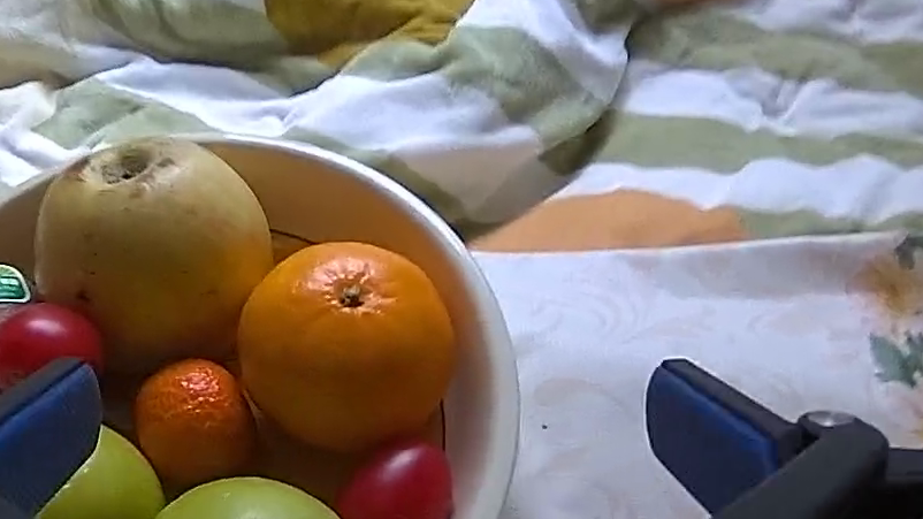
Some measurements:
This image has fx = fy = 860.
In the picture, is moving to the yellow-green pear from the centre a move away from or towards the left edge?
towards
If the camera were level and pointing due south, would the yellow-green pear be toward the east or west?
east
